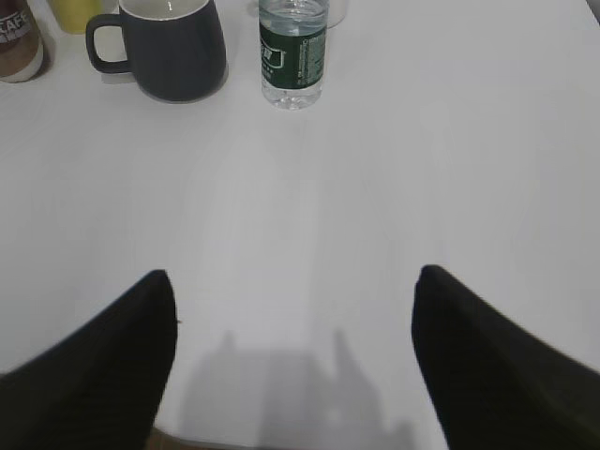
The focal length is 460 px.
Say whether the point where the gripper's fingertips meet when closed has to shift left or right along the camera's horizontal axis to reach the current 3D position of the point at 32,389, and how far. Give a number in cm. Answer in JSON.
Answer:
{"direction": "left", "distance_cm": 4.0}

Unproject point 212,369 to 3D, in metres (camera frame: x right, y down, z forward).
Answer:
(-0.055, 0.098, 0.281)

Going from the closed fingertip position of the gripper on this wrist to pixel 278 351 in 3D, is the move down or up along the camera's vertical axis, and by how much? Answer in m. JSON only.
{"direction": "down", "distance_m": 0.064}

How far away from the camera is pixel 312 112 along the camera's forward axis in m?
0.420

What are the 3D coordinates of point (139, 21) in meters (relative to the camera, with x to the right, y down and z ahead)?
(-0.125, -0.144, 0.357)

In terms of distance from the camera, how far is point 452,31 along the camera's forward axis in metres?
0.507

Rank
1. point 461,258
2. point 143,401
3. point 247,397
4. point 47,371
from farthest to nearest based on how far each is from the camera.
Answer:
point 461,258
point 247,397
point 143,401
point 47,371

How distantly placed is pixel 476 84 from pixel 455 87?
0.84 inches

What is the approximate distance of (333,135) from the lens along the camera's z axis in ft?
1.319

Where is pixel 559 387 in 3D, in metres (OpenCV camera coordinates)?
(0.037, 0.026, 0.068)

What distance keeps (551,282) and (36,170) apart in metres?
0.397

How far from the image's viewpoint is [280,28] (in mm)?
357

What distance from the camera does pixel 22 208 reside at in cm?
35.1

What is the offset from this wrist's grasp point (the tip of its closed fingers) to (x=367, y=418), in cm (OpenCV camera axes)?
(3.8, 9.5, 14.4)

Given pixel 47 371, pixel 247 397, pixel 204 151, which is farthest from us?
pixel 204 151

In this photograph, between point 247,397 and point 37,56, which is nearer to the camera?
point 247,397

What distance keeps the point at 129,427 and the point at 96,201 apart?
29.5 cm

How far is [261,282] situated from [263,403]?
0.078 meters

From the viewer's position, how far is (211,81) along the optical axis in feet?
1.379

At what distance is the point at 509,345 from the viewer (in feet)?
0.265

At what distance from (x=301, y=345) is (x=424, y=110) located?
24.8 cm

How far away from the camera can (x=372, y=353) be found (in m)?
0.287

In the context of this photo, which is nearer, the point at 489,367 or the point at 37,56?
the point at 489,367

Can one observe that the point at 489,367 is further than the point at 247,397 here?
No

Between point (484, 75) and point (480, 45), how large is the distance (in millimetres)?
55

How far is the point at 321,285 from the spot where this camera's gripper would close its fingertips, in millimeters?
196

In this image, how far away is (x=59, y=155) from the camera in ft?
1.257
